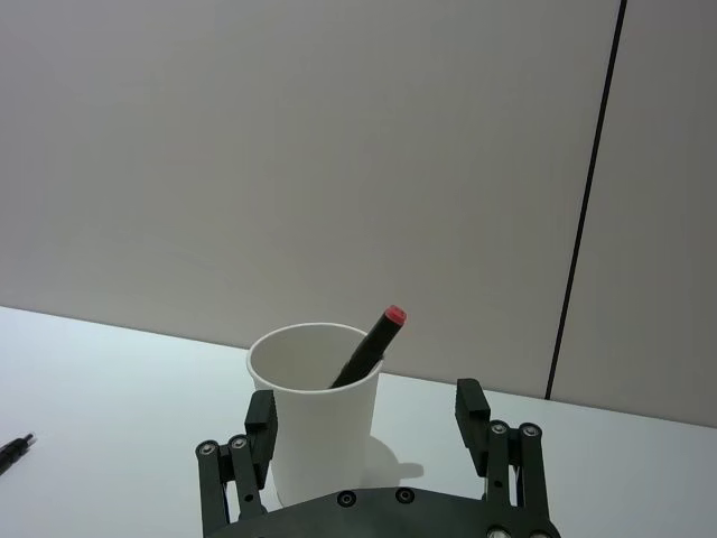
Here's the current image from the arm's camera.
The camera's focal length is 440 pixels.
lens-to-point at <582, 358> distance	15.3 inches
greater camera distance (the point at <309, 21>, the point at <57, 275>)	The point at <57, 275>
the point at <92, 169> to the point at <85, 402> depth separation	2.8 inches
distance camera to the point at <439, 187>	14.7 inches
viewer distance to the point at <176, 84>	16.1 inches
